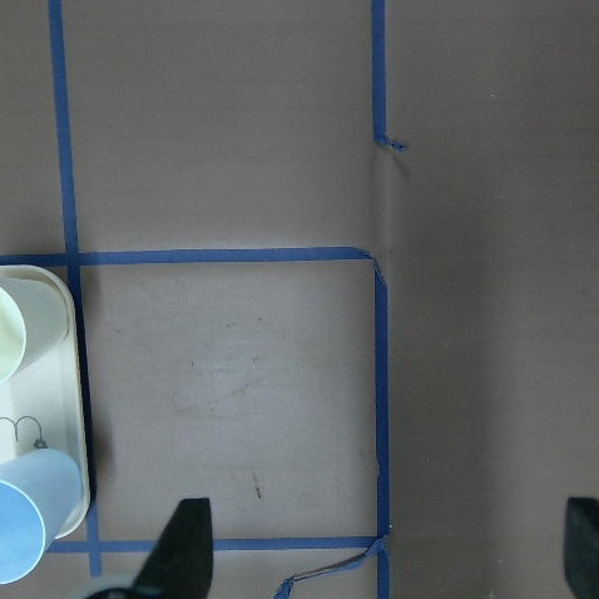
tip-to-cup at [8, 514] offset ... left: 28.1 cm, down: 14.2 cm, forward: 27.6 cm
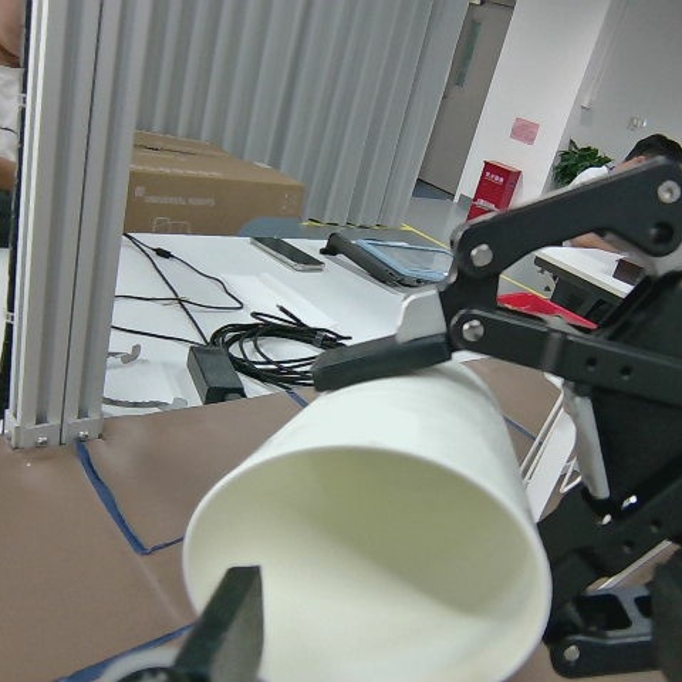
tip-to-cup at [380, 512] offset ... left: 2.1 cm, up: 1.5 cm, forward: 0.6 cm
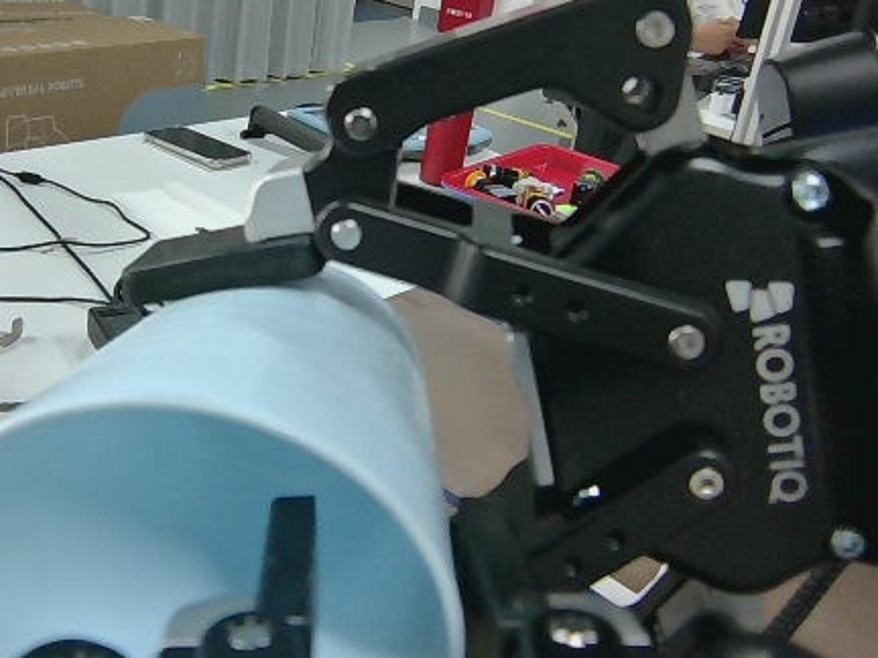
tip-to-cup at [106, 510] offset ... left: 5.3 cm, up: 0.3 cm, forward: 1.0 cm
